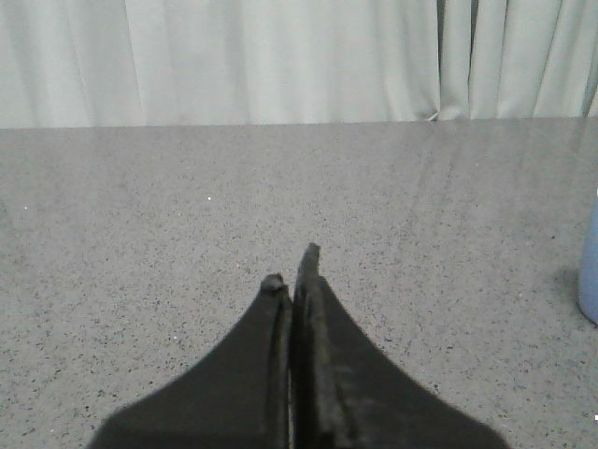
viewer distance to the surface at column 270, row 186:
61.1 centimeters.
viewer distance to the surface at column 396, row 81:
81.3 centimeters.
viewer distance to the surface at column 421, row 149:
72.3 centimeters.
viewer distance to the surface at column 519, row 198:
57.6 centimeters.
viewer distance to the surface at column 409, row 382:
7.3 centimeters.
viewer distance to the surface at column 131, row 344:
36.3 centimeters.
